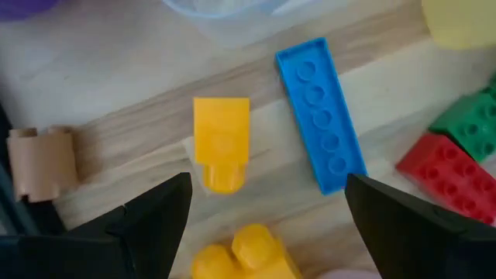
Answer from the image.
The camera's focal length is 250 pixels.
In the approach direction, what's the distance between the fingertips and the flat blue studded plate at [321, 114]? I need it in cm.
6.2 cm.
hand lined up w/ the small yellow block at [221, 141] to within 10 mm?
Nope.
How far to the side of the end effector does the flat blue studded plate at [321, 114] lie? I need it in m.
Right by 0.036 m.
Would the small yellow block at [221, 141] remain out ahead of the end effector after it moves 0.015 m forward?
Yep.
